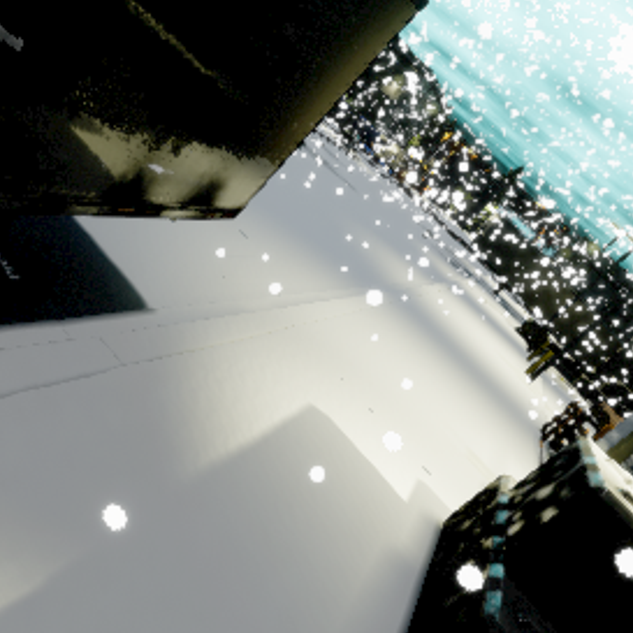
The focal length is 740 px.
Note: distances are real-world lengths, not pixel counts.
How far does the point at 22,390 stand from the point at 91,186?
4.75 ft

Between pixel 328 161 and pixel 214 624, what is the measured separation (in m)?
40.6

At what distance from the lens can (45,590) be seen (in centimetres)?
369

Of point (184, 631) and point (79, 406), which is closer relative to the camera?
point (184, 631)

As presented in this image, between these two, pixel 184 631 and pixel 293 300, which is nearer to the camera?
pixel 184 631

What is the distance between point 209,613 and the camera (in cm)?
465

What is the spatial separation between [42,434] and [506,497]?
5.31 meters

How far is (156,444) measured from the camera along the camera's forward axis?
18.3ft

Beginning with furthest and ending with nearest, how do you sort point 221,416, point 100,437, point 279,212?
point 279,212, point 221,416, point 100,437

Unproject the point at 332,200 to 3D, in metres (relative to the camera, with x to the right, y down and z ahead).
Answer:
(0.42, -4.64, 29.66)

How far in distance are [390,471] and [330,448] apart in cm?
127

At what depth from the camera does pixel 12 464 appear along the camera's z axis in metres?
4.14

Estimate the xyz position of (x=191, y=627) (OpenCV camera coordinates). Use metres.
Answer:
(-0.77, 1.80, 4.44)

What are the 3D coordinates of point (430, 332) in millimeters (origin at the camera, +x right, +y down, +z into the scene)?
(2687, 339, 20042)

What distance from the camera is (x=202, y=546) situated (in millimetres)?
5110

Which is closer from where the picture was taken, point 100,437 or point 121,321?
point 100,437

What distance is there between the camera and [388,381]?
12.7 meters

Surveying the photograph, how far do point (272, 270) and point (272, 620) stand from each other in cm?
901

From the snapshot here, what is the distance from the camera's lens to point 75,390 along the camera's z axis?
521 cm

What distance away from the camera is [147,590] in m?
4.33

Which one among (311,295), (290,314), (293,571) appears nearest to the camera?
(293,571)

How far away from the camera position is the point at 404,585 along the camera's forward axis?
7239mm

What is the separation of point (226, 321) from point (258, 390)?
1.10m
